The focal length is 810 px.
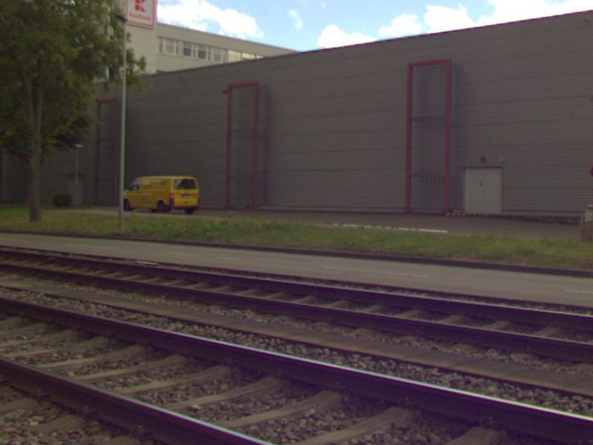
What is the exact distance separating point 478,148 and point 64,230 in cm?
1878

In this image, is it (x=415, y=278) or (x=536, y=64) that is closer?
(x=415, y=278)

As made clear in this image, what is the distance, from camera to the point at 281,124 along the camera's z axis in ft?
160

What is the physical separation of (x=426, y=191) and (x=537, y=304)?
2996cm

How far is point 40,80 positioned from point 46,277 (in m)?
27.1

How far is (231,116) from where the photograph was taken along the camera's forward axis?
5157 centimetres

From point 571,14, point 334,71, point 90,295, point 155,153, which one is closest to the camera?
point 90,295

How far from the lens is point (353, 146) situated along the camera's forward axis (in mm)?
44487

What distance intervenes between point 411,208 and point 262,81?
45.8 ft

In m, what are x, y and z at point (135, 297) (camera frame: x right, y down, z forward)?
(-2.14, 0.98, 11.68)

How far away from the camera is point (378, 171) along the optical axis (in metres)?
43.3

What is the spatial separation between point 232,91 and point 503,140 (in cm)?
1994

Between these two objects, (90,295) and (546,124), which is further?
(546,124)

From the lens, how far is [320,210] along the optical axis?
46322 millimetres

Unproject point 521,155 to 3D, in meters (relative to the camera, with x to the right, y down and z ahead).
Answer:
(10.48, -3.00, 36.72)

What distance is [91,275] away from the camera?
631 inches

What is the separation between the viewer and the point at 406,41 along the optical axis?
41832 mm

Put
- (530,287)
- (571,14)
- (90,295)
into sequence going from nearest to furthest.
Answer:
(90,295)
(530,287)
(571,14)

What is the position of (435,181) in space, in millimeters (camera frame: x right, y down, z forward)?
(7039, -1998, 40472)

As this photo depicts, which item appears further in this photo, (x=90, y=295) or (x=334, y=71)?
(x=334, y=71)

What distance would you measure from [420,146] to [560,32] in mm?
9172

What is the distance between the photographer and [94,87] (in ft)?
137

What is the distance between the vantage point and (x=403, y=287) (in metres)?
13.5
